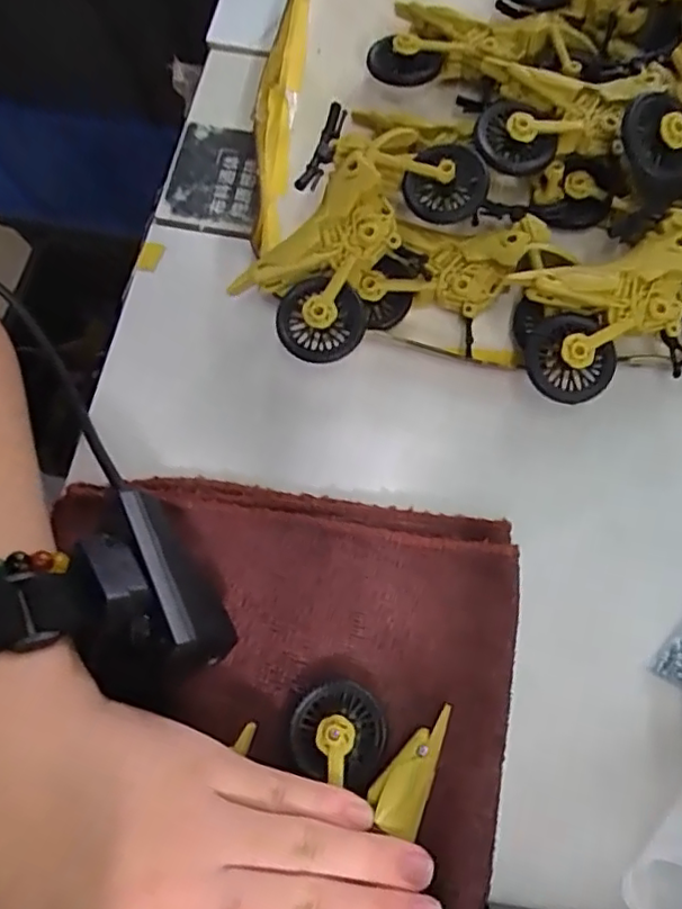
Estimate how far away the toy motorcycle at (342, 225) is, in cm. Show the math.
Endpoints: (441, 126), (305, 362)
Physical span ≈ 12.4 cm
Apparent span = √((441 − 305)² + (362 − 126)²) = 272 px
Focal length ≈ 650 px
Distance from the camera = focal length × physical span ÷ apparent span = 650 × 12.4 ÷ 272 = 29.6 cm
